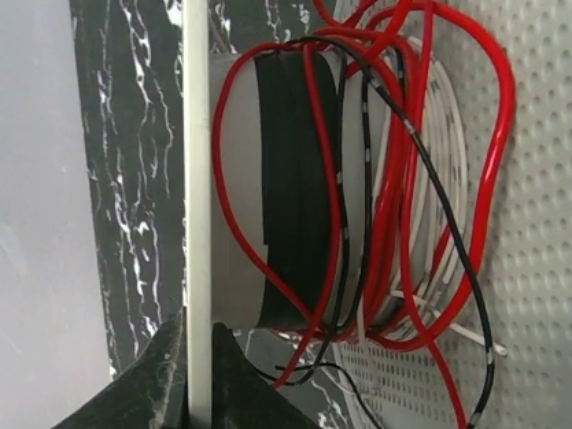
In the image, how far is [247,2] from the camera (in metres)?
0.320

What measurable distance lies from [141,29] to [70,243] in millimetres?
216

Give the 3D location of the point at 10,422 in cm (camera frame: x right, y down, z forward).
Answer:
(-24.3, 18.4, 48.6)

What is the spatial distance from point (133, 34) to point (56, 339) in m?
0.279

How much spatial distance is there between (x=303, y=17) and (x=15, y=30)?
34.3 centimetres

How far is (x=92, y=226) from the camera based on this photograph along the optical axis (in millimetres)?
521

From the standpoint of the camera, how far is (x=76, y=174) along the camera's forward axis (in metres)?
0.528

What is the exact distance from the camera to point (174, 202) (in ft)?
1.289

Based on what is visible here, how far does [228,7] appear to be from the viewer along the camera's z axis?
33.3cm

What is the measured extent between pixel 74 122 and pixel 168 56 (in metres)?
0.179

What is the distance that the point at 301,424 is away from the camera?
8.4cm

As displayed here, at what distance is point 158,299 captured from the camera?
0.424 m

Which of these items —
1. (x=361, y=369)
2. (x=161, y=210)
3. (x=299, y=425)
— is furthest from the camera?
(x=161, y=210)

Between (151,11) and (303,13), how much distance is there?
154mm

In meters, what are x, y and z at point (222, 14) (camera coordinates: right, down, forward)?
(-0.036, -0.111, 0.338)

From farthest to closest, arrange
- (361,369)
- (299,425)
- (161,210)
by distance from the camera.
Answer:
(161,210) > (361,369) > (299,425)

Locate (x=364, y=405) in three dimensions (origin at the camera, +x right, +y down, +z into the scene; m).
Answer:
(0.034, 0.085, 0.266)

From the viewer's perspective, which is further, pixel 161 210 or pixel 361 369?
pixel 161 210

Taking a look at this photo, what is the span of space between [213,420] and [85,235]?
470mm

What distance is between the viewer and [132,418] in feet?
0.260

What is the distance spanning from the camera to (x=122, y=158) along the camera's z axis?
45.3 cm
